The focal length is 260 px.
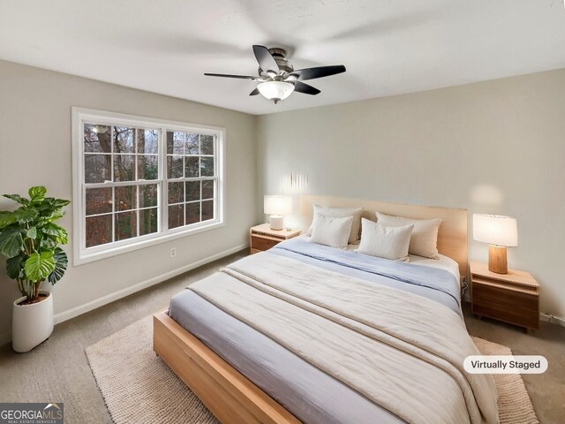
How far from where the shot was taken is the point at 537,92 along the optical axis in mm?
2465

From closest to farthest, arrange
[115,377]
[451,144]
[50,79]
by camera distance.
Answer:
1. [115,377]
2. [50,79]
3. [451,144]

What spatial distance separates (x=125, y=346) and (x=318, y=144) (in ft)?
10.9

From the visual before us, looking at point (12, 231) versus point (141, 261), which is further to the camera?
point (141, 261)

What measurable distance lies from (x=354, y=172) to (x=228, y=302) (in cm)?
252

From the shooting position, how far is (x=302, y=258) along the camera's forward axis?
2.78 meters

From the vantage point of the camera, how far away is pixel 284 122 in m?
4.29

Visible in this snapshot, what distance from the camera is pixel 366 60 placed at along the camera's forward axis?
2.20 m

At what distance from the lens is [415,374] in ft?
4.08

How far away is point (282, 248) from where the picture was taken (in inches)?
123

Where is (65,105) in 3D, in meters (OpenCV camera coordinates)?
(-2.05, -1.01, 2.50)

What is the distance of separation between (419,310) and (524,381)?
101cm

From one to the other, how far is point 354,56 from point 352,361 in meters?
2.15

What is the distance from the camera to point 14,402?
1.70 metres

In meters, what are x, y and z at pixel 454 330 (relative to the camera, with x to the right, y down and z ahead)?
(1.02, 0.71, 1.57)

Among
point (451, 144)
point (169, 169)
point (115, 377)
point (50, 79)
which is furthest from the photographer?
point (169, 169)

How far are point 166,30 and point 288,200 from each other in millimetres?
2685

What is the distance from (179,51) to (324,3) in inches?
46.8

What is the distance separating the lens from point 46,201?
7.18ft

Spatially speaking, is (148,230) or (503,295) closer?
(503,295)

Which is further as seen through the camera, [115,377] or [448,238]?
[448,238]

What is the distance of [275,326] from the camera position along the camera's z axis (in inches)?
64.1

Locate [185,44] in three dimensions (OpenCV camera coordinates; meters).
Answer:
(-0.70, -1.22, 1.92)
